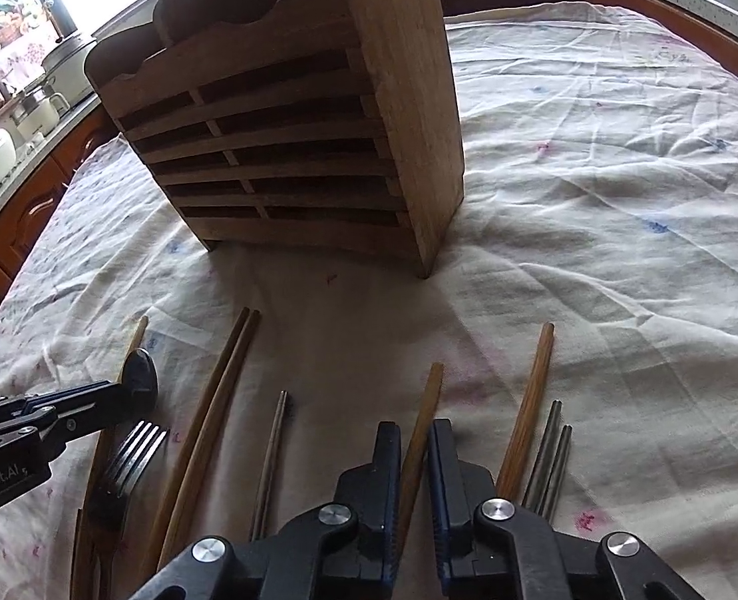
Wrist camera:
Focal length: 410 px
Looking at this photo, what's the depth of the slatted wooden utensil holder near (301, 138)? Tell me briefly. 13 cm or so.
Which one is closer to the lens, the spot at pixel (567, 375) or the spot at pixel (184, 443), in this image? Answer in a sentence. The spot at pixel (567, 375) is closest.
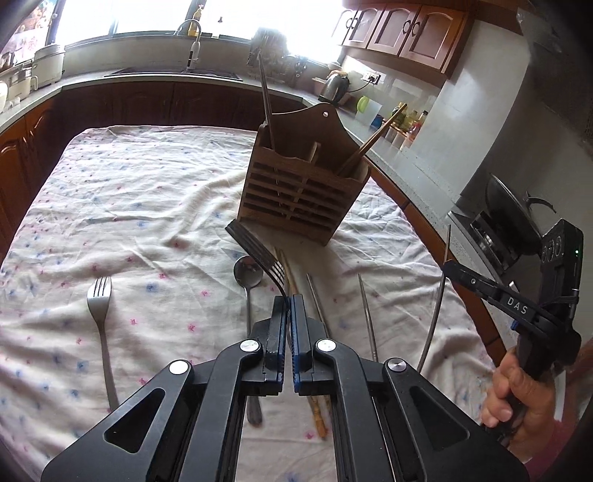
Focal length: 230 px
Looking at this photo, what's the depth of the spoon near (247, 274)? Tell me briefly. 25 cm or so.
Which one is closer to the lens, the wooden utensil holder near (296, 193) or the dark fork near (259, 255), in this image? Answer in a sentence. The dark fork is closest.
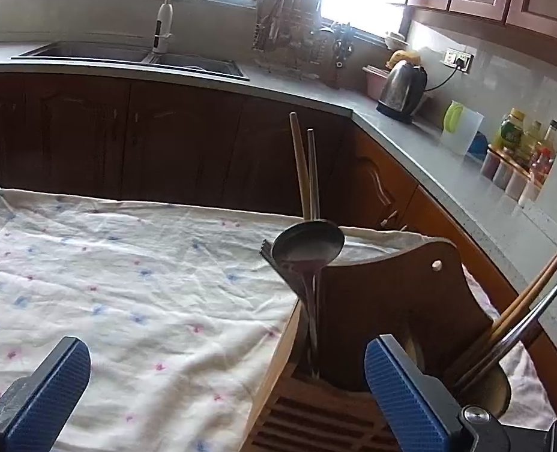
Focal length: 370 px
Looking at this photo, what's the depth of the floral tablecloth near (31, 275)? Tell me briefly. 31 cm or so.
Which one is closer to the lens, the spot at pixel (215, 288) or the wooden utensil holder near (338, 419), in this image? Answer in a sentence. The wooden utensil holder near (338, 419) is closest.
